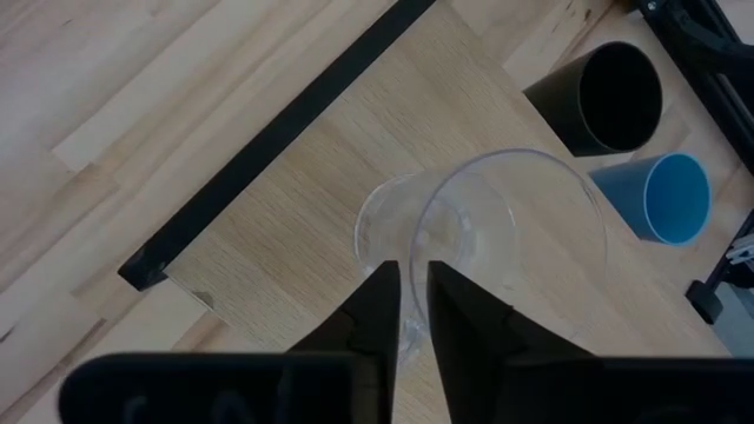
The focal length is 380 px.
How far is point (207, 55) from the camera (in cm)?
30.0
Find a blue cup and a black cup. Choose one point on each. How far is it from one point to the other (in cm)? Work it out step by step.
Blue cup: pixel (637, 180), depth ≈ 32.7 cm
Black cup: pixel (595, 99), depth ≈ 31.5 cm
Difference across the image ≈ 8.0 cm
Depth difference = 32.7 - 31.5 = 1.2 cm
Straight-line distance = sqrt(difference across the image^2 + depth difference^2) = sqrt(8.0^2 + 1.2^2) = 8.1 cm
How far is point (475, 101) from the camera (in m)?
0.206
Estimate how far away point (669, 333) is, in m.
0.258
